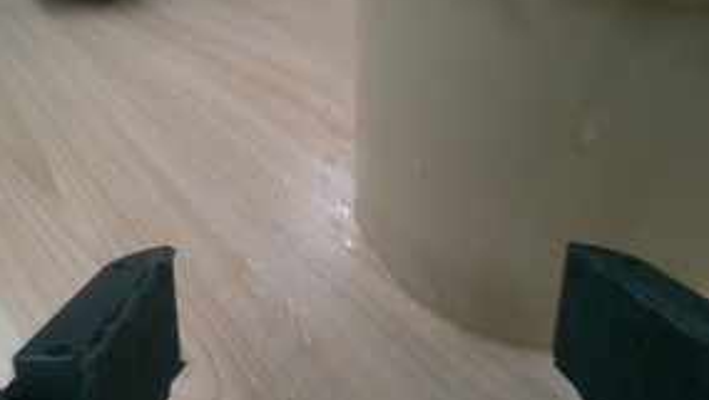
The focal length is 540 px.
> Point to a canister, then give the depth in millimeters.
(590, 127), 108mm
